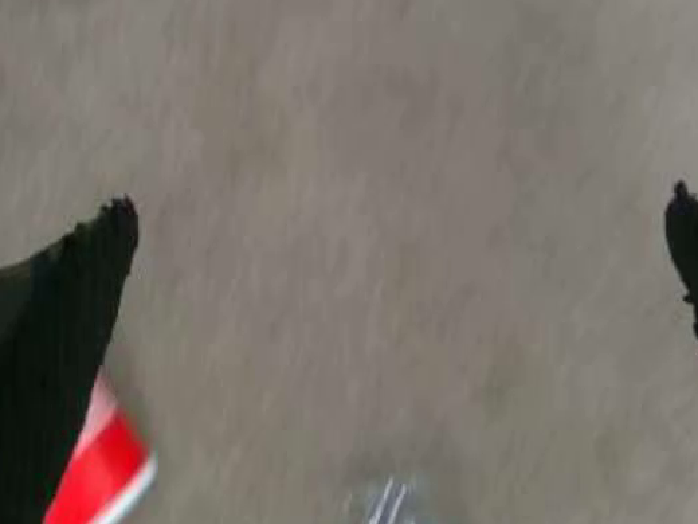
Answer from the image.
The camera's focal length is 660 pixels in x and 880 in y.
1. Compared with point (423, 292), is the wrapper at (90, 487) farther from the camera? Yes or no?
No
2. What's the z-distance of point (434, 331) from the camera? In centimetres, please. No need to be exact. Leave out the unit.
41
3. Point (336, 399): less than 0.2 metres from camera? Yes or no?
No
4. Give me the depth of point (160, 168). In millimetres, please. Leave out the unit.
399
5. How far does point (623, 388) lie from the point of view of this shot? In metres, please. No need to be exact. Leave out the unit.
0.43
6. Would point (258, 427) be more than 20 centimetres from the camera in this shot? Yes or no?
Yes
